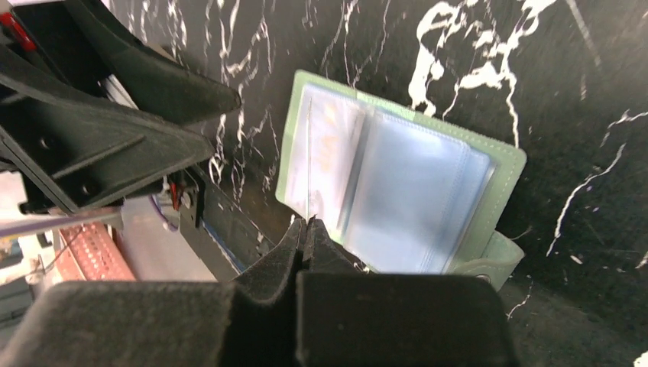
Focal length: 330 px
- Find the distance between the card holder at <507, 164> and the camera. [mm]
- ~147 millimeters
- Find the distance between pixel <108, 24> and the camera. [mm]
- ~216 millimeters
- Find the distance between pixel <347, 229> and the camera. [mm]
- ~222 millimeters
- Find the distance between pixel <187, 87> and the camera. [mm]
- ~233 millimeters
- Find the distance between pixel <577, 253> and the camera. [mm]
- ~140 millimeters
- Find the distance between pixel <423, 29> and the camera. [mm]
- ~170 millimeters
